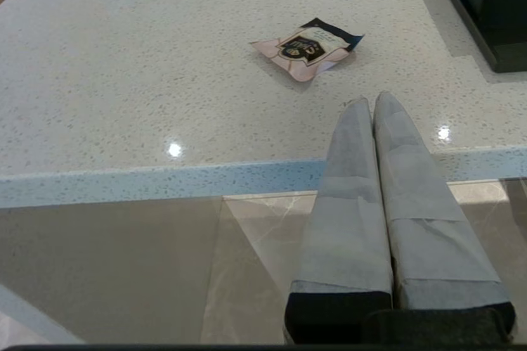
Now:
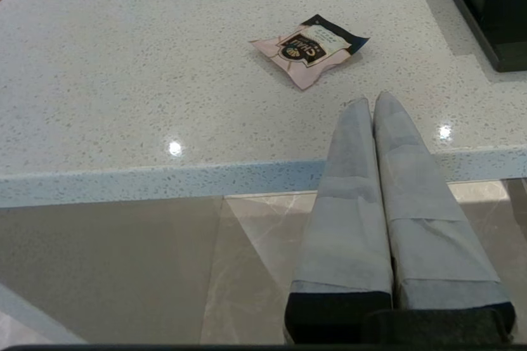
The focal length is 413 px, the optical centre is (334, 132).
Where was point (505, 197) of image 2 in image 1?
[504, 199]
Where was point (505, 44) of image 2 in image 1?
[503, 45]
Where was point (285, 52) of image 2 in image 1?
[284, 52]
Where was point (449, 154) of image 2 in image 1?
[448, 154]
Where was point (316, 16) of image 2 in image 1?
[316, 19]
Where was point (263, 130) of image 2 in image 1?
[263, 130]
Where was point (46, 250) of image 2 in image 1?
[47, 251]
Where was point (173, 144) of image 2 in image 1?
[173, 145]
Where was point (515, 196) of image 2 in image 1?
[514, 197]
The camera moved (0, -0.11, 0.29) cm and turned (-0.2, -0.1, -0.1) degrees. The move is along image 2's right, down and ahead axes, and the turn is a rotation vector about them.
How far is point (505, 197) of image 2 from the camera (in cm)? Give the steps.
In image 1: (504, 199)
Lens distortion: small
Without the rotation = (504, 199) rotated by (0.2, 0.1, 0.1) degrees = (505, 198)
Parallax in y = 198 − 197 = 1 px, too small to triangulate
Estimated depth ≈ 132.2 cm
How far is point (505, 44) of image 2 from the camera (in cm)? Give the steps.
In image 1: (503, 45)
Lens distortion: small
Without the rotation = (503, 45) rotated by (0.2, 0.1, 0.1) degrees = (504, 44)
Parallax in x = 504 − 505 = -1 px, too small to triangulate
Estimated depth ≈ 40.6 cm
